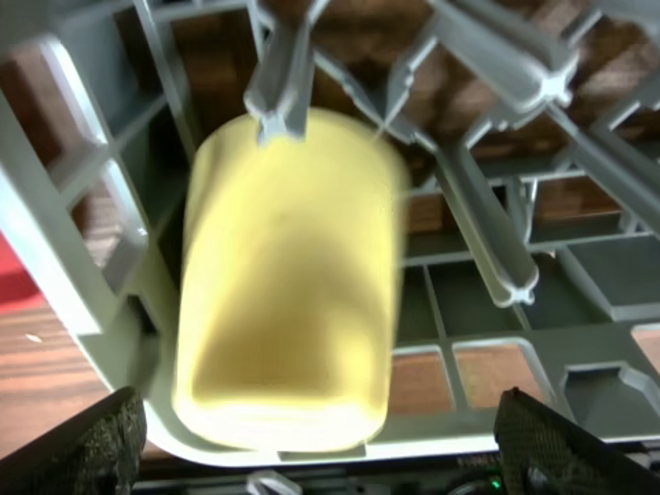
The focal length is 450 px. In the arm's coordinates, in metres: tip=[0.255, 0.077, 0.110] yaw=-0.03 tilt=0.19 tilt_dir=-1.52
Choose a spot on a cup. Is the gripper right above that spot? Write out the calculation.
Cup: at (288, 275)
Spot straight below the gripper: (318, 357)
Offset right in the image: about -0.008 m
Offset up in the image: about 0.011 m
Image right, in the arm's axes = (cos(yaw), sin(yaw)) = (cos(-0.03), sin(-0.03)) = (1.000, -0.030)
Image up, in the arm's axes = (-sin(yaw), cos(yaw)) = (0.030, 1.000)
Move = offset right * image right + offset up * image up = -0.008 * (1.000, -0.030) + 0.011 * (0.030, 1.000) = (-0.008, 0.011) m
New position = tip + move = (0.255, 0.077) + (-0.008, 0.011) = (0.247, 0.088) m
Distance to move = sqrt((-0.008)^2 + 0.011^2) = 0.014 m
Lined up (within 0.02 m)? 0.014 < 0.02, so yes
